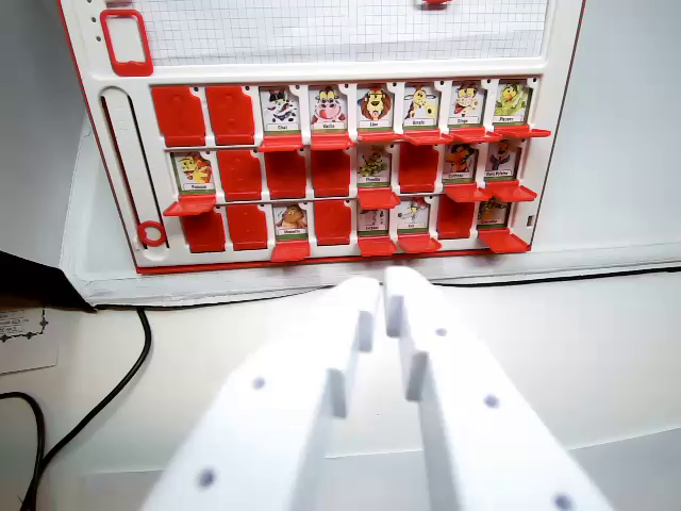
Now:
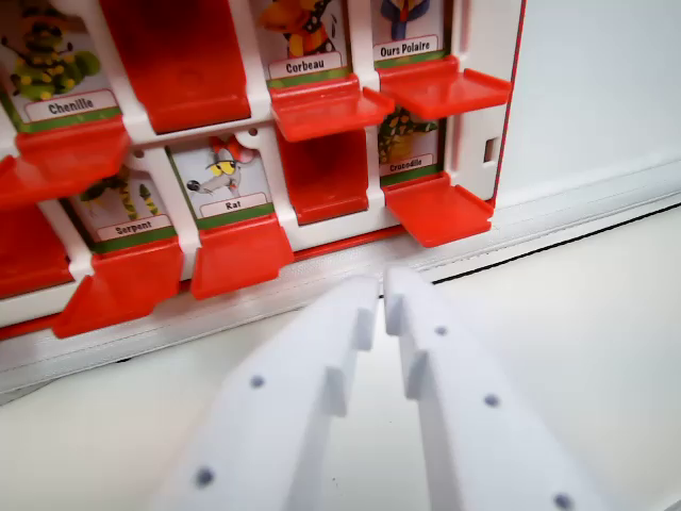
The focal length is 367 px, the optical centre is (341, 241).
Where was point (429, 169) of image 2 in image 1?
[500, 225]
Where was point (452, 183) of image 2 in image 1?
[510, 232]
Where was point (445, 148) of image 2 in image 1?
[508, 217]
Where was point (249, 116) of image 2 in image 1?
[433, 191]
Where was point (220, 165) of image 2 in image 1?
[412, 208]
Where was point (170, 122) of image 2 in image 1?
[406, 190]
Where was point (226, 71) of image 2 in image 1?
[430, 175]
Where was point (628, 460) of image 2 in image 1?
[600, 403]
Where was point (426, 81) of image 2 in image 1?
[503, 187]
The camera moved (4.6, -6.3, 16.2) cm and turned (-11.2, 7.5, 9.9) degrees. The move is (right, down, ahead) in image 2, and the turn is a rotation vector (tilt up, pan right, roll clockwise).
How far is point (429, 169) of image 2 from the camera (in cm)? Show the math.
Match in image 1: (500, 225)
Lens distortion: small
Without the rotation = (500, 225) rotated by (11.2, -7.5, -9.9) degrees = (439, 131)
Parallax in y = 131 - 169 = -38 px
Pixels from centre = 131 - 241 = -110 px
Depth = (focal length · move down - pixels from centre · move ahead) / parallax = (367 · (-6.3) - (-110) · 16.2) / (-38) = (-2312.1 - (-1782)) / (-38) = -530.1 / (-38) = 14.0 cm
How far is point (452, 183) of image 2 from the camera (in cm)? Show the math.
Match in image 1: (510, 232)
Lens distortion: small
Without the rotation = (510, 232) rotated by (11.2, -7.5, -9.9) degrees = (449, 137)
Parallax in y = 137 - 183 = -46 px
Pixels from centre = 137 - 241 = -104 px
Depth = (focal length · move down - pixels from centre · move ahead) / parallax = (367 · (-6.3) - (-104) · 16.2) / (-46) = (-2312.1 - (-1684.8)) / (-46) = -627.3 / (-46) = 13.6 cm
